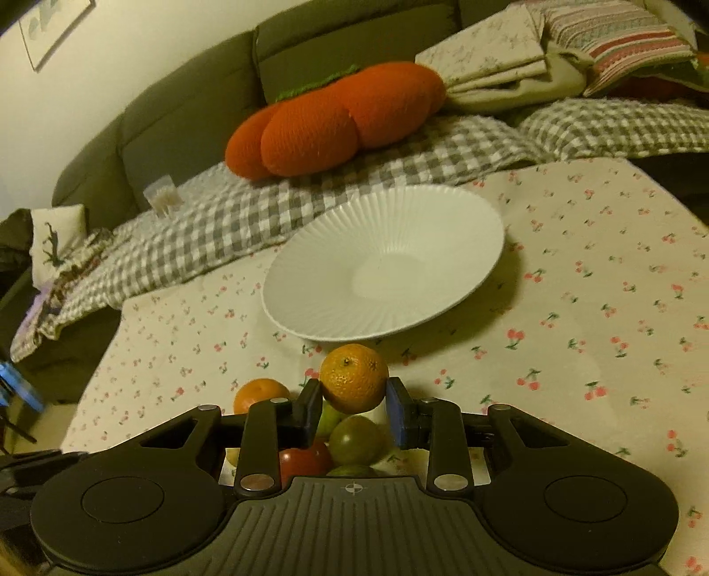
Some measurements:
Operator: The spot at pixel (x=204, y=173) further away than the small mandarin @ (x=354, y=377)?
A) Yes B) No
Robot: A
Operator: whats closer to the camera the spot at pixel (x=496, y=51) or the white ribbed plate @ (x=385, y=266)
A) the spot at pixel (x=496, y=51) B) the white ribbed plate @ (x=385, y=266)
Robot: B
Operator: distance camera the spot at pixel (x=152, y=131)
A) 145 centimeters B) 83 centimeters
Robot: B
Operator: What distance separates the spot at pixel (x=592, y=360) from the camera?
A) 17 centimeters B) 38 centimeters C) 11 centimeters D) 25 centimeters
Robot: A
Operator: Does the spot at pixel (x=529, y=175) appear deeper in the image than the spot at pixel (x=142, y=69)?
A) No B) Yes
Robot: A
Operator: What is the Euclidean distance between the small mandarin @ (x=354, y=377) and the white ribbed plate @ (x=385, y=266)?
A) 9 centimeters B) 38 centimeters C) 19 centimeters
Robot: C
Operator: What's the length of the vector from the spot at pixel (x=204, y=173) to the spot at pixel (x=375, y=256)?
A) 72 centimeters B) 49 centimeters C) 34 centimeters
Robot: A
